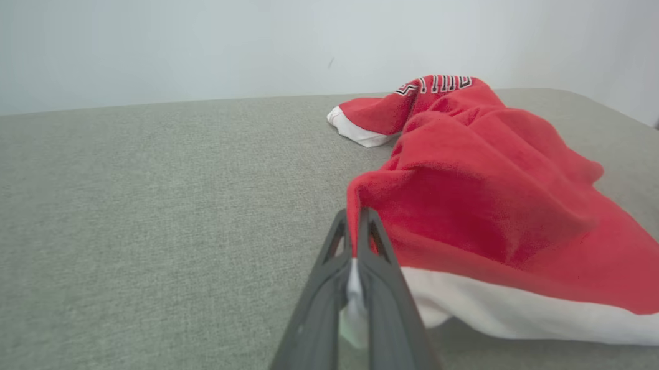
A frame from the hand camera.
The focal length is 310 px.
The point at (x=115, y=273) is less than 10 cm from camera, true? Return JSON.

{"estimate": false}

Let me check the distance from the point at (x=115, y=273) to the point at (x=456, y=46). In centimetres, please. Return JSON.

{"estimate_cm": 67.5}

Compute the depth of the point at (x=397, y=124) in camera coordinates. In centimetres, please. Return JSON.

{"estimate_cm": 26.5}

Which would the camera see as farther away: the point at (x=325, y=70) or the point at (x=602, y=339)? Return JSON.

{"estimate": "point at (x=325, y=70)"}

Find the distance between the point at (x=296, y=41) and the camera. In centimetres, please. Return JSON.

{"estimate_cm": 52.8}

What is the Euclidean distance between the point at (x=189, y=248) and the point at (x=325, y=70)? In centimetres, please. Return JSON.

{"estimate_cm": 46.9}

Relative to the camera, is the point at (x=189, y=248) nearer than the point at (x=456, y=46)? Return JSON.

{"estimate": true}

